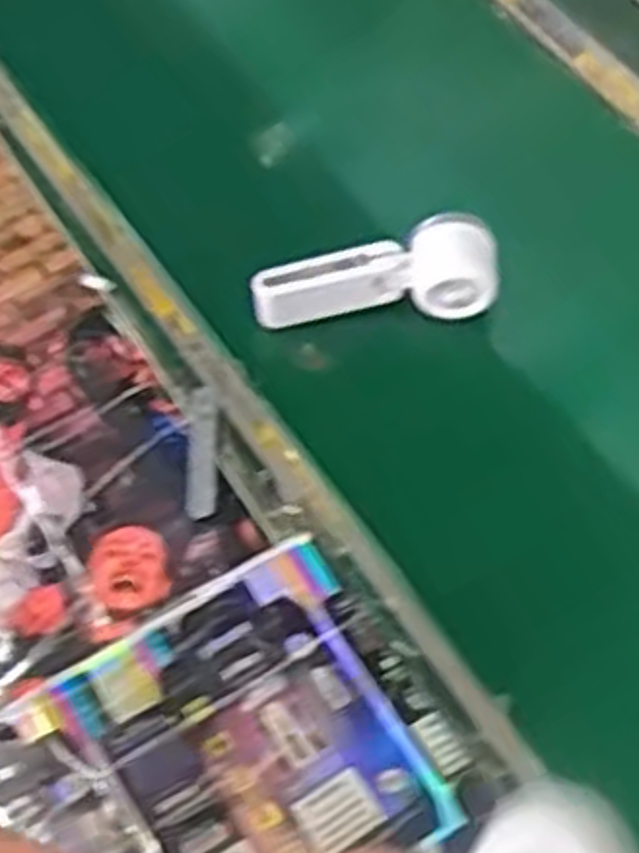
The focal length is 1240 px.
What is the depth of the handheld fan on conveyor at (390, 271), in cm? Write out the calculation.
Opposite edges: (250, 279), (499, 266)
Real size ≈ 17.5 cm
Size in pixels = √((499 − 250)² + (279 − 266)²) = 249 px
Distance = focal length × real size / size in pixels = 1240 × 17.5 / 249 = 87.1 cm
